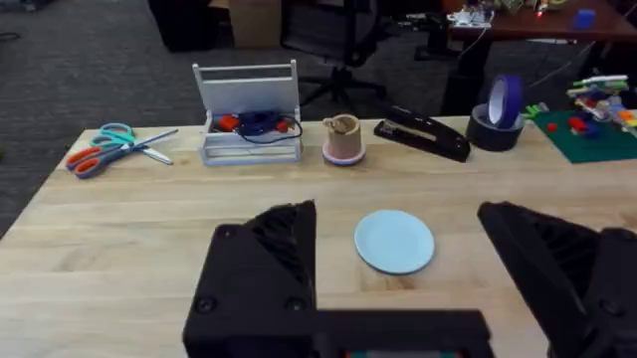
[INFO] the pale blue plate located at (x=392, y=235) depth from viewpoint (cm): 54
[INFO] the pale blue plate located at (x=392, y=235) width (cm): 11
